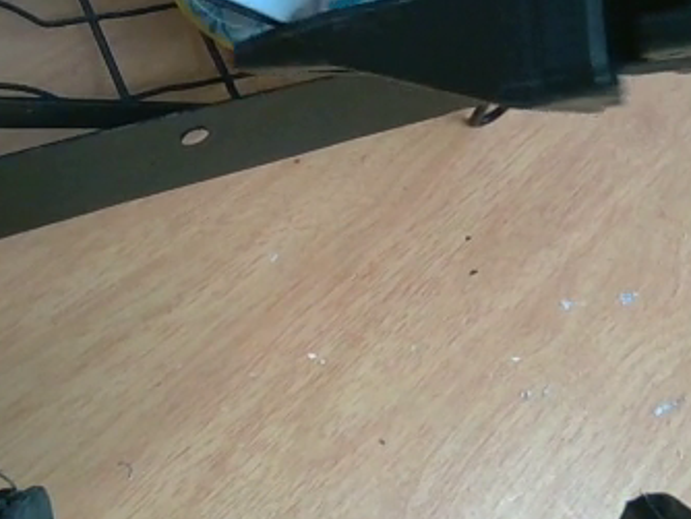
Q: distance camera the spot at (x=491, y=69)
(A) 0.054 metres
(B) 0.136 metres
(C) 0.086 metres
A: B
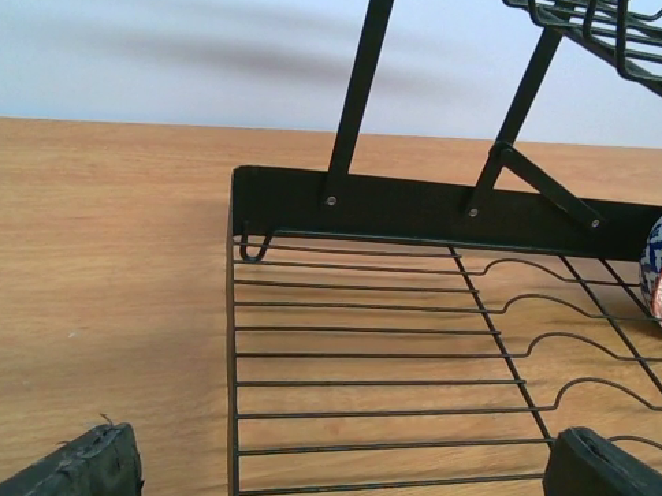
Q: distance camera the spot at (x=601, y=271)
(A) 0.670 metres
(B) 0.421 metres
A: B
